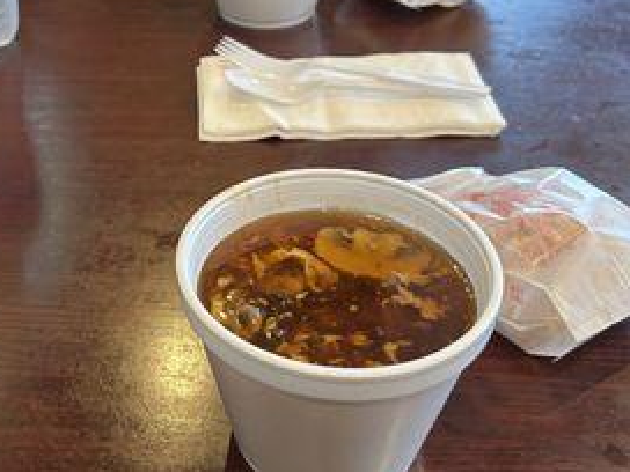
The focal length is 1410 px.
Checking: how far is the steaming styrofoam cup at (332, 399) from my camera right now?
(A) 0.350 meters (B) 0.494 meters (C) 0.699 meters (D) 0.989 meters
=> (B) 0.494 meters
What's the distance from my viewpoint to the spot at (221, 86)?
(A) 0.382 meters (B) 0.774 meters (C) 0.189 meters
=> (B) 0.774 meters
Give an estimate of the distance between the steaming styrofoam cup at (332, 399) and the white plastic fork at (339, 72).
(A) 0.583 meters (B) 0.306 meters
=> (B) 0.306 meters
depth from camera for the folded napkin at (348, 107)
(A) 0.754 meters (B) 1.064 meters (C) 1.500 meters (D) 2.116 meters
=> (A) 0.754 meters
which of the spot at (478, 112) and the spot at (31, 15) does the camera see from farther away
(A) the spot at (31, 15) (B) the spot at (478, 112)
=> (A) the spot at (31, 15)
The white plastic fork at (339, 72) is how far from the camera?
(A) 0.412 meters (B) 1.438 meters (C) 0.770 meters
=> (C) 0.770 meters
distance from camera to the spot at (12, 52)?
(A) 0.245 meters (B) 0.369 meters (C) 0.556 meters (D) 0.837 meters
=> (D) 0.837 meters
